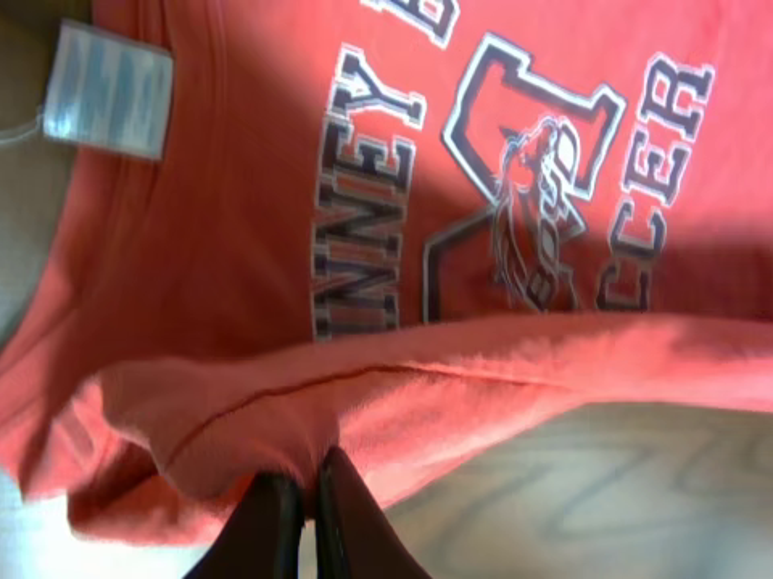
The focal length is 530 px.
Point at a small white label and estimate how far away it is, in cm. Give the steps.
Location: (110, 86)
Edges: (99, 146), (122, 39)
Size in pixels = √((122 - 99)² + (146 - 39)²) = 109 px
Actual size ≈ 3.4 cm
Depth = focal length × actual size / size in pixels = 530 × 3.4 / 109 = 16.5 cm
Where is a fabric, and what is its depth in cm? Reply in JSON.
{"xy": [519, 171], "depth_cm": 25.1}
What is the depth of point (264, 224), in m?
0.200
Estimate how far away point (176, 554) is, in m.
0.214
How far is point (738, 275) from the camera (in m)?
0.357
